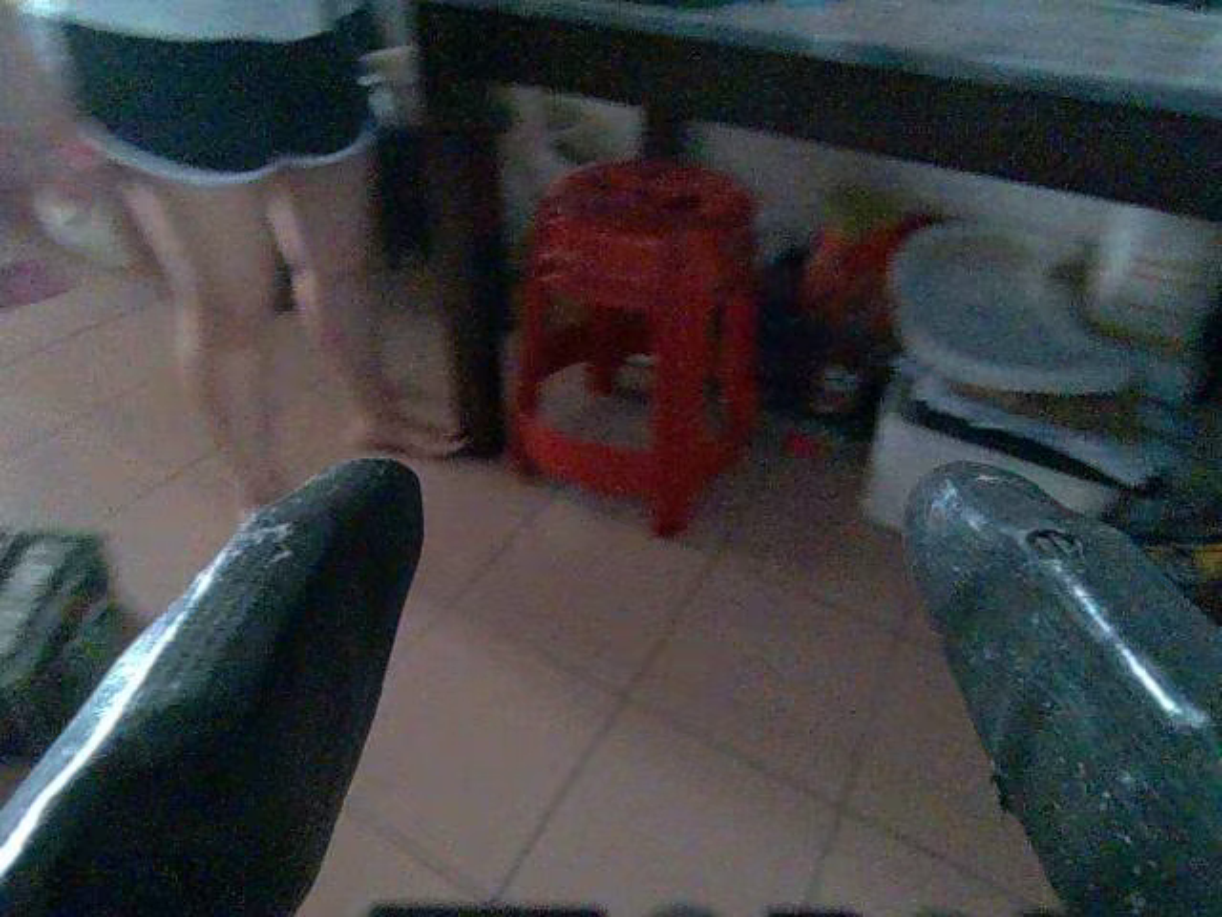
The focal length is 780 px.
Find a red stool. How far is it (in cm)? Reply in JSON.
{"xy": [642, 243], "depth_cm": 90.4}
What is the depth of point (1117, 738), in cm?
6.2
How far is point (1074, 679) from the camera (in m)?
0.067
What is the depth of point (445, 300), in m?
1.067
